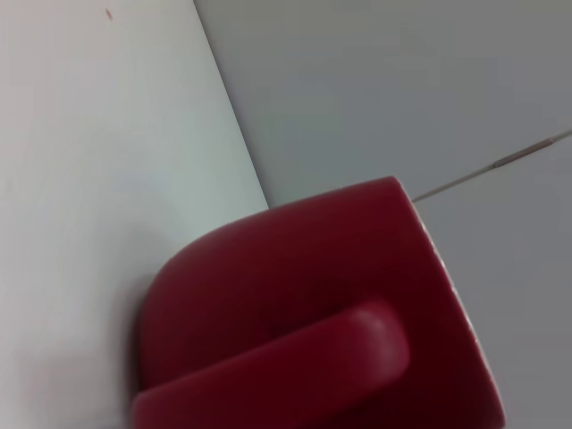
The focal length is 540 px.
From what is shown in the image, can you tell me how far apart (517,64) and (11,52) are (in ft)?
1.268

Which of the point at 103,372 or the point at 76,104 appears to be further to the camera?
the point at 76,104

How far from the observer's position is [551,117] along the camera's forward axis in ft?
1.393

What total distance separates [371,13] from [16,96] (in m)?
0.379

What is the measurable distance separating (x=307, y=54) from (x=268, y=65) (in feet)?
0.123

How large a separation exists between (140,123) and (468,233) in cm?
28.6

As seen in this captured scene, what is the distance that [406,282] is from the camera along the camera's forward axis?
0.143 metres

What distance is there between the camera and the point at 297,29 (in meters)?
0.491

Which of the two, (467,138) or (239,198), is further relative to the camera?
(467,138)

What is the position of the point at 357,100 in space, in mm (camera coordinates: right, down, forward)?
(56, -99, 466)

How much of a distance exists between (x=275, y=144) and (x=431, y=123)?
134 mm

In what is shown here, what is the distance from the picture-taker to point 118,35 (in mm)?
260

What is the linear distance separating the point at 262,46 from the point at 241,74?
0.031m

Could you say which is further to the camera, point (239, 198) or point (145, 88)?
point (239, 198)

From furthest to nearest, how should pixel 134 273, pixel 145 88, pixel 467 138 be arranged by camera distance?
pixel 467 138 → pixel 145 88 → pixel 134 273

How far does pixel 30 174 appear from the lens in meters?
0.142

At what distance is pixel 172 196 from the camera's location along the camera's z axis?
0.240m

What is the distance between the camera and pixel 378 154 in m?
0.455

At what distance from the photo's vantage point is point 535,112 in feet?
1.401

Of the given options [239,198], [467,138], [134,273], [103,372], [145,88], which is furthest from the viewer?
[467,138]

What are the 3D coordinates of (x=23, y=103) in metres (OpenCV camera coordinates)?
(-0.075, -0.032, 0.153)

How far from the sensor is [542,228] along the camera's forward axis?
0.420 metres

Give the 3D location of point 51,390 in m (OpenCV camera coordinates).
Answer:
(-0.053, 0.039, 0.121)
